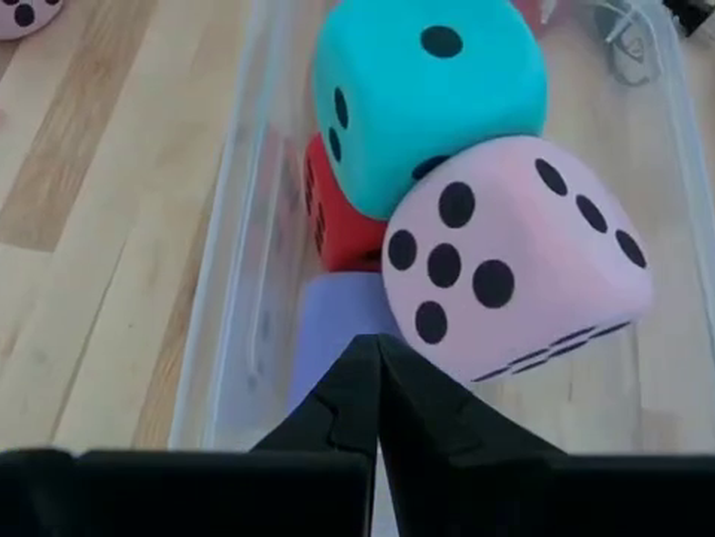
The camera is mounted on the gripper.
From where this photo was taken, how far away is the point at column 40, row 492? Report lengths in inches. 1.4 inches
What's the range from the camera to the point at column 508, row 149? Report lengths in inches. 7.0 inches
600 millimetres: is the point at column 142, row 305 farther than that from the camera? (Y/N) N
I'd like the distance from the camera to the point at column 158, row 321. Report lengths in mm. 301 millimetres
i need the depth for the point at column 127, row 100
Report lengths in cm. 35.4 centimetres
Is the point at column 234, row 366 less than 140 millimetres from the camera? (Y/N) N
